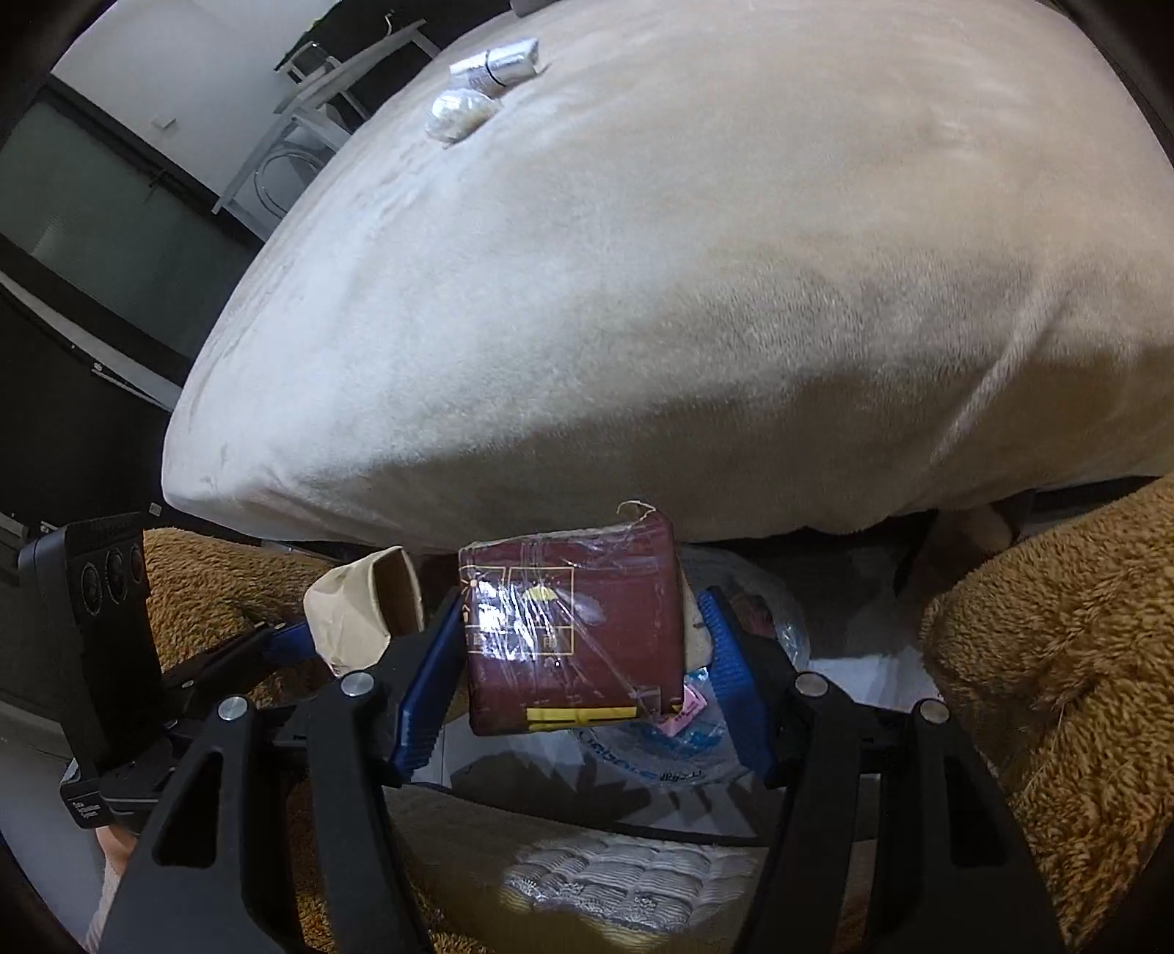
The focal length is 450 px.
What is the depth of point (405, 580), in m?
0.15
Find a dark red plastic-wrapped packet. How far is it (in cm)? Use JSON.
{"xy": [572, 621], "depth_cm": 9.9}
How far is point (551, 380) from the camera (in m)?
0.16
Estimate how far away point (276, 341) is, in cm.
26.9
